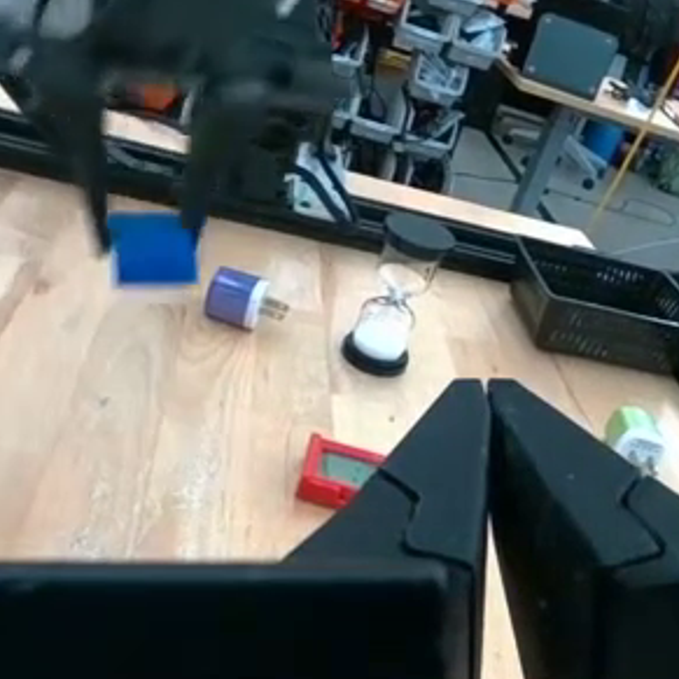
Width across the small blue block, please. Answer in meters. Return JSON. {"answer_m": 0.032}
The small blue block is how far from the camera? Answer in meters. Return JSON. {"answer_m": 0.310}
